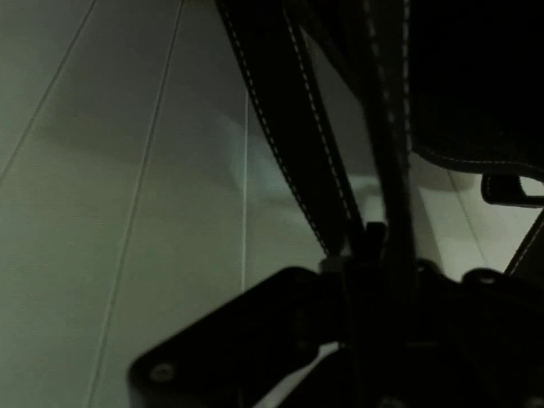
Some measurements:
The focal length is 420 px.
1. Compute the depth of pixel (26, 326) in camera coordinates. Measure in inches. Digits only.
8.9
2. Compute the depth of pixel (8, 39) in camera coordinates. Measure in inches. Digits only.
13.6
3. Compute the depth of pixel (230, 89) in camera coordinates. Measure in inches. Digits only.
16.7
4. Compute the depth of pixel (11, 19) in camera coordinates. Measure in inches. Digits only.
14.2
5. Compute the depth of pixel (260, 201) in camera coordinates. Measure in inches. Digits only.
13.7
